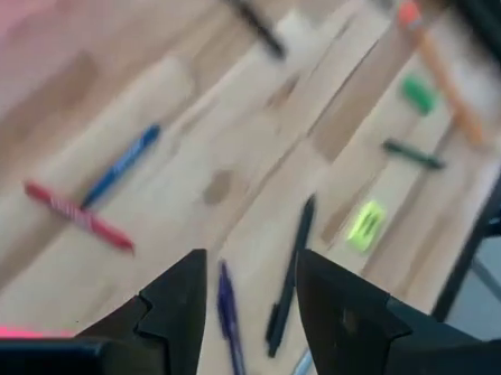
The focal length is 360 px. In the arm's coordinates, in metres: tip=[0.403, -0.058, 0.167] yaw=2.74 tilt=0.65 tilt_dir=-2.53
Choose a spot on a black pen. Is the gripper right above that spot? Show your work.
Black pen: at (280, 309)
Where the gripper would land: (149, 271)
Offset right in the picture ≈ 0.111 m
Offset up in the picture ≈ -0.032 m
Picture right, in the arm's axes = (cos(yaw), sin(yaw)) = (cos(2.74), sin(2.74)) = (-0.920, 0.391)
Picture up, in the arm's axes = (-sin(yaw), cos(yaw)) = (-0.391, -0.920)
Move = offset right × picture right + offset up × picture up = 0.111 × (-0.920, 0.391) + (-0.032) × (-0.391, -0.920) = (-0.090, 0.073) m
Target = tip + move = (0.403, -0.058) + (-0.090, 0.073) = (0.313, 0.015) m
Length of the move = √((-0.090)² + 0.073²) = 0.116 m
Lined up (within 0.02 m)? 0.116 ≥ 0.02, so no
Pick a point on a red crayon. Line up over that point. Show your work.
Red crayon: at (66, 208)
Where the gripper would land: (149, 271)
Offset right in the picture ≈ -0.061 m
Offset up in the picture ≈ 0.045 m
Picture right, in the arm's axes = (cos(yaw), sin(yaw)) = (cos(2.74), sin(2.74)) = (-0.920, 0.391)
Picture up, in the arm's axes = (-sin(yaw), cos(yaw)) = (-0.391, -0.920)
Move = offset right × picture right + offset up × picture up = -0.061 × (-0.920, 0.391) + 0.045 × (-0.391, -0.920) = (0.039, -0.065) m
Target = tip + move = (0.403, -0.058) + (0.039, -0.065) = (0.442, -0.123) m
Length of the move = √(0.039² + (-0.065)²) = 0.076 m
Lined up already (within 0.02 m)? 0.076 ≥ 0.02, so no
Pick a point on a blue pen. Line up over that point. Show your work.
Blue pen: at (150, 134)
Where the gripper would land: (149, 271)
Offset right in the picture ≈ -0.004 m
Offset up in the picture ≈ 0.108 m
Picture right, in the arm's axes = (cos(yaw), sin(yaw)) = (cos(2.74), sin(2.74)) = (-0.920, 0.391)
Picture up, in the arm's axes = (-sin(yaw), cos(yaw)) = (-0.391, -0.920)
Move = offset right × picture right + offset up × picture up = -0.004 × (-0.920, 0.391) + 0.108 × (-0.391, -0.920) = (-0.039, -0.101) m
Target = tip + move = (0.403, -0.058) + (-0.039, -0.101) = (0.364, -0.159) m
Length of the move = √((-0.039)² + (-0.101)²) = 0.108 m
Lined up already (within 0.02 m)? 0.108 ≥ 0.02, so no
